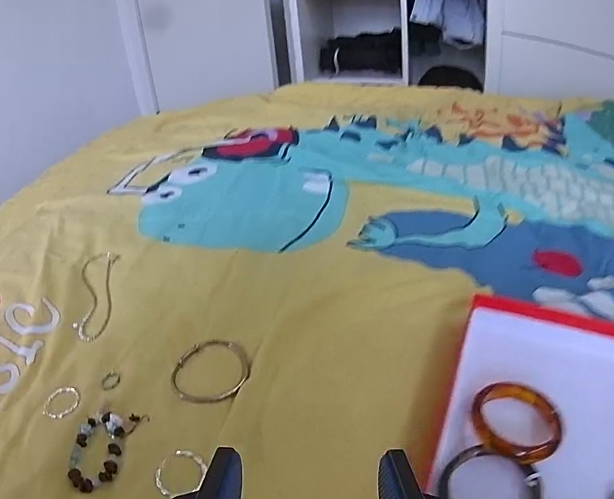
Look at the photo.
From this vantage point, how far off is the spot at (x=188, y=165)? Reply in plain English.
The spot at (x=188, y=165) appears at a camera distance of 79.5 cm.
Straight-line distance, the spot at (x=309, y=48) to the spot at (x=188, y=165)? Reply in plain English.
The distance from the spot at (x=309, y=48) to the spot at (x=188, y=165) is 98.9 cm.
Checking: how far is the spot at (x=24, y=147) from my camera right now? Reply in plain English.
In this image, the depth of the spot at (x=24, y=147) is roughly 160.6 cm.
The spot at (x=309, y=48) vs the spot at (x=358, y=397), which is nearer the lens? Reply in plain English.
Looking at the spot at (x=309, y=48) and the spot at (x=358, y=397), the camera sits closer to the spot at (x=358, y=397).
Estimate the distance that separates the spot at (x=422, y=47) and the spot at (x=358, y=397). Reply in plain English.
distance from the spot at (x=422, y=47) to the spot at (x=358, y=397) is roughly 152.6 cm
